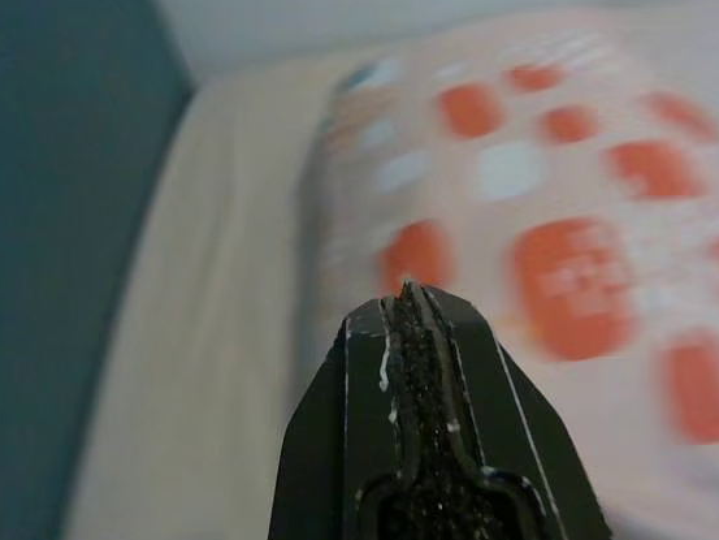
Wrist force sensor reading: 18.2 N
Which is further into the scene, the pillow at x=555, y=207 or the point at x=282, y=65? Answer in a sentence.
Comparing how far the pillow at x=555, y=207 and the point at x=282, y=65 are from the camera, the farther is the point at x=282, y=65.
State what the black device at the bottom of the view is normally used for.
It looks like a robot gripper, which is normally used for grasping and holding objects.
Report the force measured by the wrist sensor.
The wrist force sensor reads 18.2 N.
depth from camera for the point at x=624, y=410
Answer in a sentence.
The point at x=624, y=410 lies at roughly 26.7 centimetres from the camera.
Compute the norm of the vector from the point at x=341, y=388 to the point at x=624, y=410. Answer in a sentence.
A string stretched from the point at x=341, y=388 to the point at x=624, y=410 would measure 24.1 centimetres.
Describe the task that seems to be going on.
The gripper seems to be approaching a patterned, pillow-like item on a pale cloth surface, perhaps to grasp or move it.
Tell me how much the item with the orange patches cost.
I can't tell its price from the photo.
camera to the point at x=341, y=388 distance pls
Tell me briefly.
The point at x=341, y=388 sits 7.5 centimetres from the camera.
